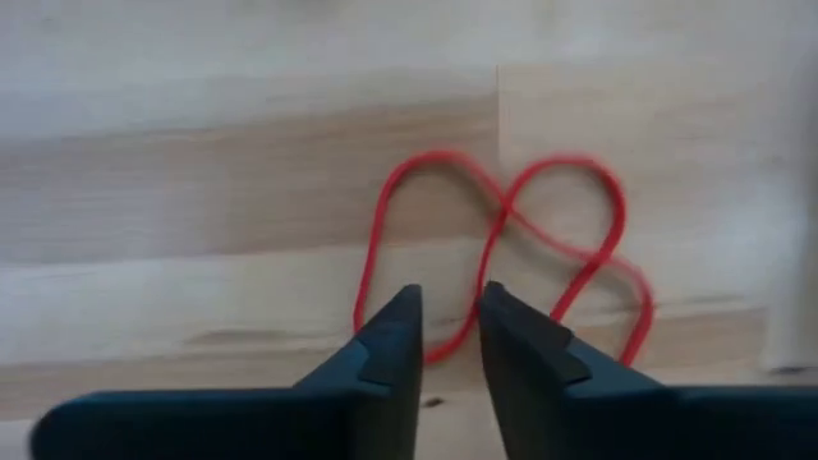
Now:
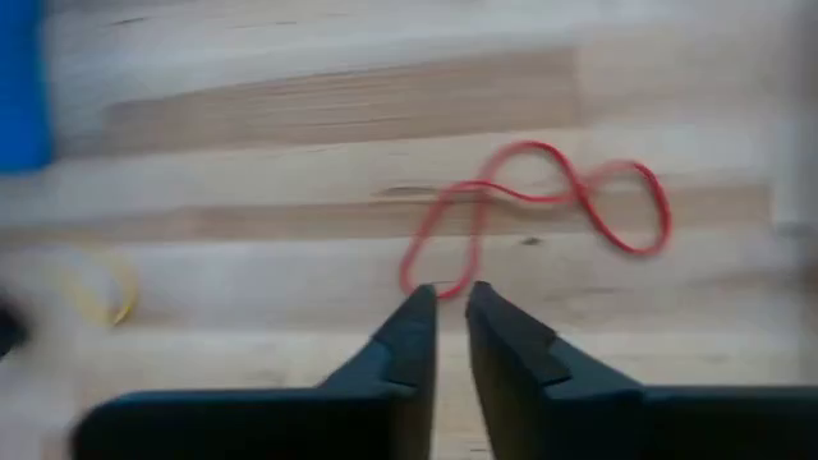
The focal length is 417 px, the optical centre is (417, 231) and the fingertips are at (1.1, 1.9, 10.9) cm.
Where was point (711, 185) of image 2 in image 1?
[689, 318]
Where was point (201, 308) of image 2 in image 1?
out of view
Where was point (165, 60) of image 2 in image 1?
out of view
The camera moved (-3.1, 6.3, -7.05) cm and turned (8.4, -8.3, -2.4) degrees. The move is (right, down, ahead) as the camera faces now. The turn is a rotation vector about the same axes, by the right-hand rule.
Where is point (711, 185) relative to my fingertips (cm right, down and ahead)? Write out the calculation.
Same point in image 1: (689, 318)
Lens distortion: small
Corrected for the turn = (689, 318) rotated by (-8.4, 8.3, 2.4) degrees = (796, 414)
Parallax in y = 414 - 185 = 229 px
Pixels from centre = 414 - 231 = 183 px
Depth = (focal length * move down - pixels from centre * move ahead) / parallax = (417 * 6.3 - 183 * (-7.05)) / 229 = (2627.1 - (-1290.15)) / 229 = 3917.25 / 229 = 17.1 cm
Right of the camera = (x - centre x) * depth / focal length = (711 - 417) * 17.1 / 417 = 12.1 cm
Down from the camera = (y - centre y) * depth / focal length = (185 - 231) * 17.1 / 417 = -1.9 cm
Offset = (right, down, depth) - fingertips = (12.1, -1.9, 17.1) - (1.1, 1.9, 10.9) = (11.0, -3.8, 6.2) cm
Would the fingertips close on that exact spot? no
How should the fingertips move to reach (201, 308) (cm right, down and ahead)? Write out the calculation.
Same point in image 1: out of view, so can't triangulate
Estimated depth: about 20.2 cm
Right of the camera: about -10.6 cm
Down from the camera: about 3.8 cm
Offset = (right, down, depth) - fingertips = (-10.6, 3.8, 20.2) - (1.1, 1.9, 10.9) = (-11.7, 1.9, 9.3) cm
Would the fingertips close on that exact spot? no
